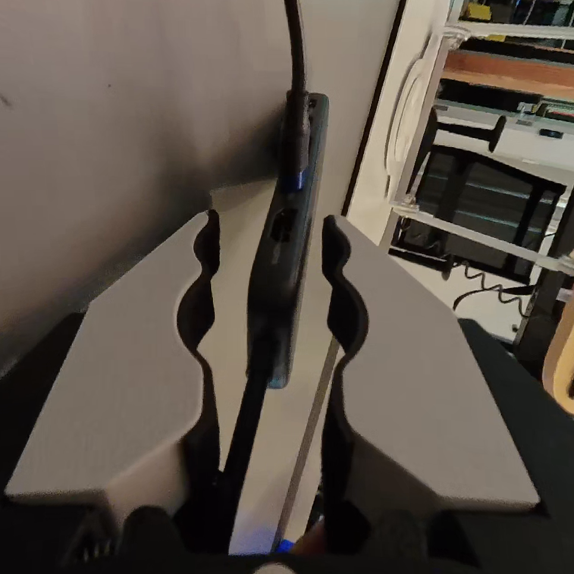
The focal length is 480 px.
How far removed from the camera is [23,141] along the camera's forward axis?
8.4 cm

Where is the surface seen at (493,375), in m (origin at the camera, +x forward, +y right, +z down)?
(0.083, 0.035, 0.015)

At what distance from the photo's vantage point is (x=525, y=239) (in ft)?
6.657

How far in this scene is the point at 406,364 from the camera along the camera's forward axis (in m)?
0.085

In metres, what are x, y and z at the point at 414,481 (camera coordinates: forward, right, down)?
(0.067, 0.017, 0.026)

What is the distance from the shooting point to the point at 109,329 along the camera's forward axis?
0.291 ft

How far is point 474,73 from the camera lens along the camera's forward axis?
240.4cm

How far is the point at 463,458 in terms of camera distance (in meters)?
0.070

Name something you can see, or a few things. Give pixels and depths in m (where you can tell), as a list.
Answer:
- slim dark hub (281, 270): 0.127 m
- white board (411, 66)

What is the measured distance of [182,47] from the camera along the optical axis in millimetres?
115

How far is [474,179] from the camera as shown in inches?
79.39
